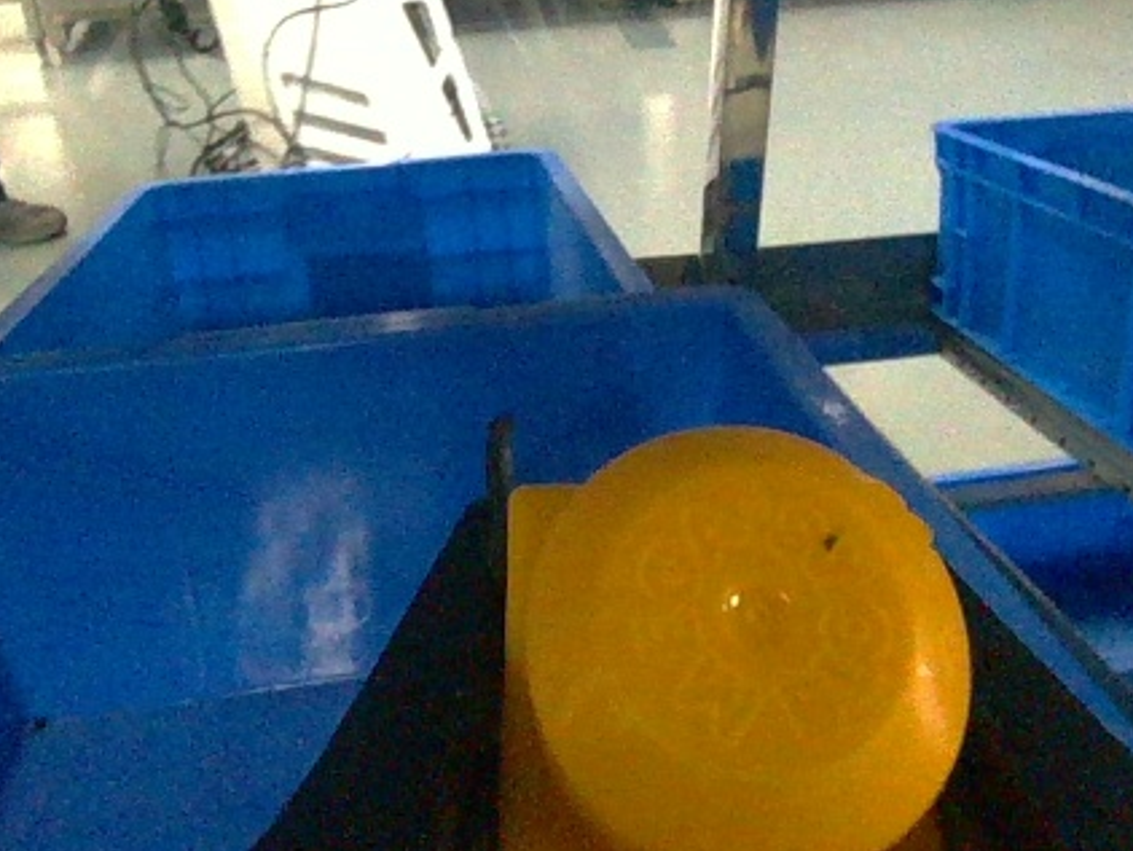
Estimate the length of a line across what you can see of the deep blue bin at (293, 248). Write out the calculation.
Actual span ≈ 33.4 cm
Edges: (41, 278), (596, 214)
Span in the image = sqrt((596 - 41)^2 + (278 - 214)^2) = 559 px
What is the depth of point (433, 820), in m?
0.060
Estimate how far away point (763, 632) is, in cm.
6.4
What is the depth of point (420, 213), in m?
0.861
